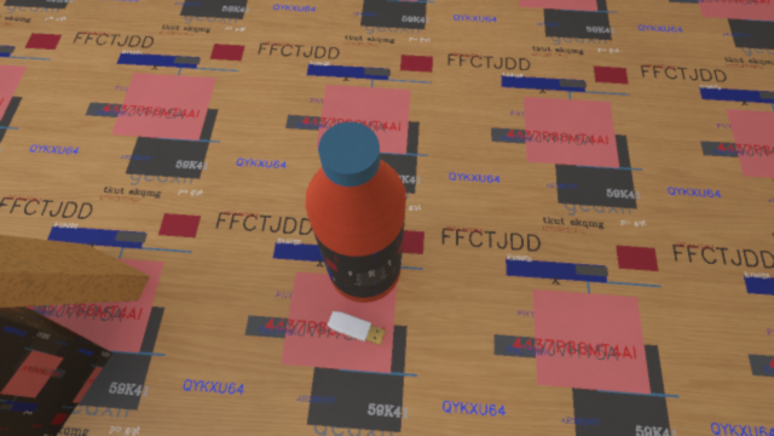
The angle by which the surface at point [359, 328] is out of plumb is 89°.
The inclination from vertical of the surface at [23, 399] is 0°.
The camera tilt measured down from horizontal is 66°.
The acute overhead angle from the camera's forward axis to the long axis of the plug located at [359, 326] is 70°.
